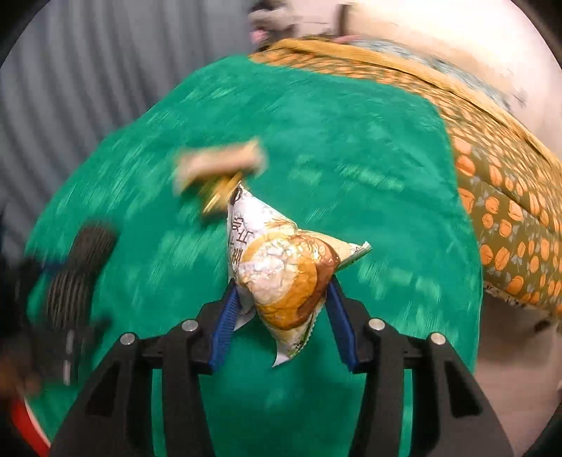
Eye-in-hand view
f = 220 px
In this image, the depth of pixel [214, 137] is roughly 282 mm.
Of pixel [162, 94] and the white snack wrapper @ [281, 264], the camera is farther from pixel [162, 94].
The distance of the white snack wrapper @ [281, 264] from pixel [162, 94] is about 1512 mm.
